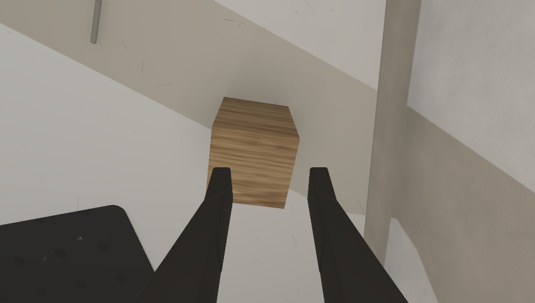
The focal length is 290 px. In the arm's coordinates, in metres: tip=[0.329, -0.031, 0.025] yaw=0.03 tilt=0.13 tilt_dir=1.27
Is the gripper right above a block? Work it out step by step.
Block: pixel (255, 151)
Going straight down, the gripper lands at: (268, 160)
Error right in the picture ~ -0.007 m
Error up in the picture ~ 0.006 m
Picture right, in the arm's axes = (cos(yaw), sin(yaw)) = (cos(0.03), sin(0.03)) = (1.000, 0.030)
Picture up, in the arm's axes = (-sin(yaw), cos(yaw)) = (-0.030, 1.000)
Move = error right * picture right + error up * picture up = -0.007 * (1.000, 0.030) + 0.006 * (-0.030, 1.000) = (-0.007, 0.006) m
Target = tip + move = (0.329, -0.031) + (-0.007, 0.006) = (0.322, -0.025) m
Length of the move = sqrt((-0.007)**2 + 0.006**2) = 0.009 m
Lined up (within 0.02 m)? 0.009 < 0.02, so yes
